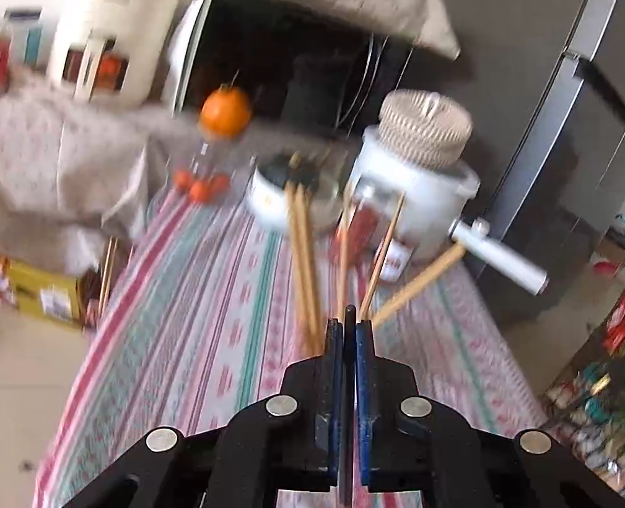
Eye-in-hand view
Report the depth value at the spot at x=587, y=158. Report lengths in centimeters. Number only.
75.2
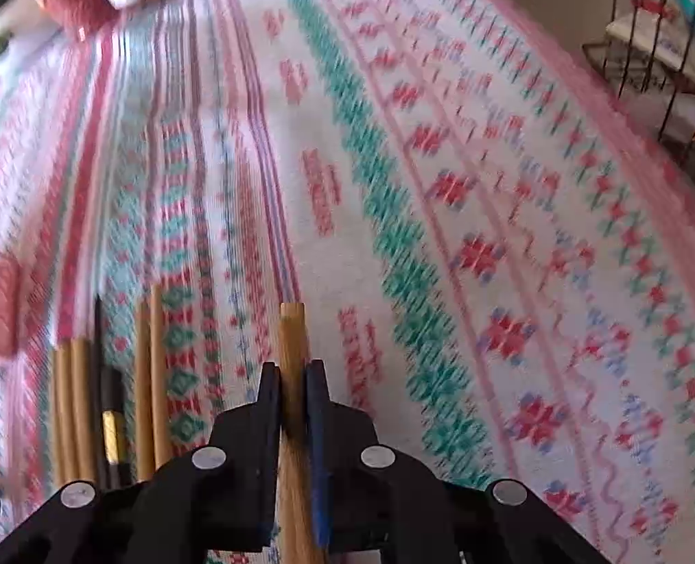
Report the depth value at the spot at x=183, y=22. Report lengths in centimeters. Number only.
25.5
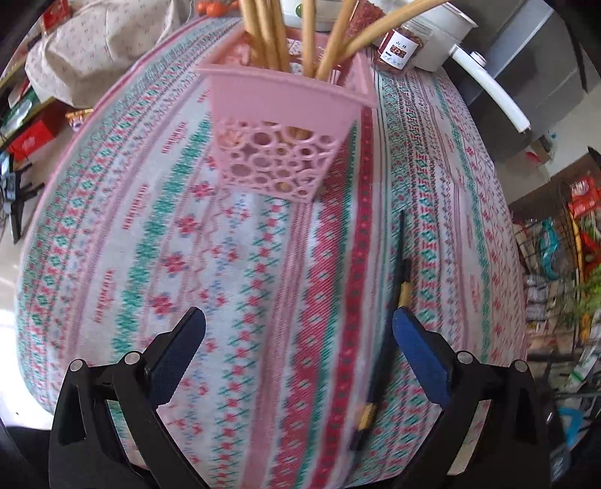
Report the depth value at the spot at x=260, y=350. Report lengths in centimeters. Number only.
13.2
